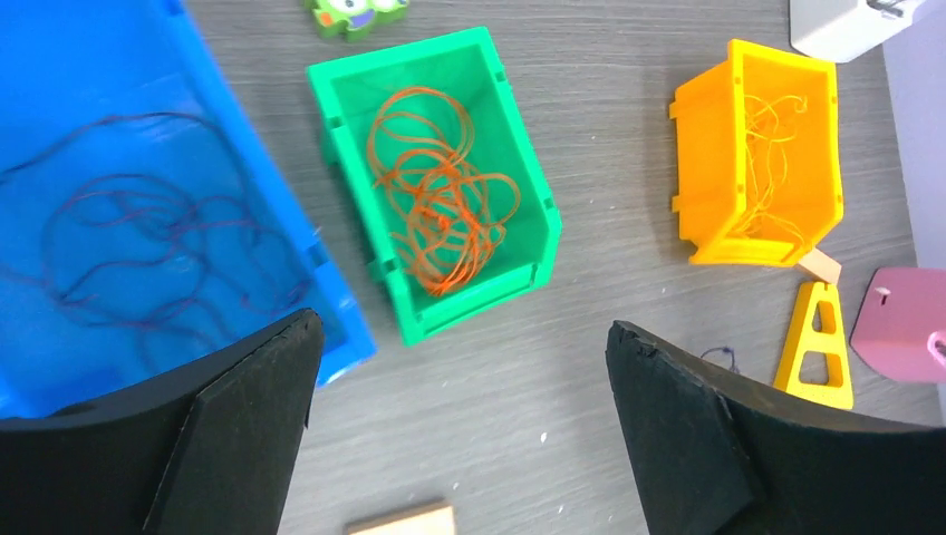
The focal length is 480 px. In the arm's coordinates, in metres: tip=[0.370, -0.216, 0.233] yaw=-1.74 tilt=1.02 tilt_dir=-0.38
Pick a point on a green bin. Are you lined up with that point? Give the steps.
Green bin: at (330, 134)
Going straight down, the gripper lands at: (370, 325)
Error right in the picture ≈ -0.036 m
Error up in the picture ≈ 0.110 m
Picture right, in the arm's axes = (cos(yaw), sin(yaw)) = (cos(-1.74), sin(-1.74)) = (-0.168, -0.986)
Picture up, in the arm's axes = (-sin(yaw), cos(yaw)) = (0.986, -0.168)
Move = error right × picture right + error up × picture up = -0.036 × (-0.168, -0.986) + 0.110 × (0.986, -0.168) = (0.115, 0.017) m
Target = tip + move = (0.370, -0.216) + (0.115, 0.017) = (0.485, -0.199) m
Distance to move = √(0.115² + 0.017²) = 0.116 m
Lined up (within 0.02 m)? 0.116 ≥ 0.02, so no
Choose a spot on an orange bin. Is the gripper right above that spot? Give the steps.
Orange bin: at (697, 167)
Going straight down, the gripper lands at: (370, 325)
Error right in the picture ≈ 0.279 m
Error up in the picture ≈ 0.138 m
Picture right, in the arm's axes = (cos(yaw), sin(yaw)) = (cos(-1.74), sin(-1.74)) = (-0.168, -0.986)
Picture up, in the arm's axes = (-sin(yaw), cos(yaw)) = (0.986, -0.168)
Move = error right × picture right + error up × picture up = 0.279 × (-0.168, -0.986) + 0.138 × (0.986, -0.168) = (0.089, -0.298) m
Target = tip + move = (0.370, -0.216) + (0.089, -0.298) = (0.459, -0.514) m
Distance to move = √(0.089² + (-0.298)²) = 0.311 m
Lined up (within 0.02 m)? 0.311 ≥ 0.02, so no
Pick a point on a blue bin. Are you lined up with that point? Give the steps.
Blue bin: at (218, 100)
Going straight down, the gripper lands at: (370, 325)
Error right in the picture ≈ -0.089 m
Error up in the picture ≈ 0.106 m
Picture right, in the arm's axes = (cos(yaw), sin(yaw)) = (cos(-1.74), sin(-1.74)) = (-0.168, -0.986)
Picture up, in the arm's axes = (-sin(yaw), cos(yaw)) = (0.986, -0.168)
Move = error right × picture right + error up × picture up = -0.089 × (-0.168, -0.986) + 0.106 × (0.986, -0.168) = (0.119, 0.070) m
Target = tip + move = (0.370, -0.216) + (0.119, 0.070) = (0.489, -0.146) m
Distance to move = √(0.119² + 0.070²) = 0.138 m
Lined up (within 0.02 m)? 0.138 ≥ 0.02, so no
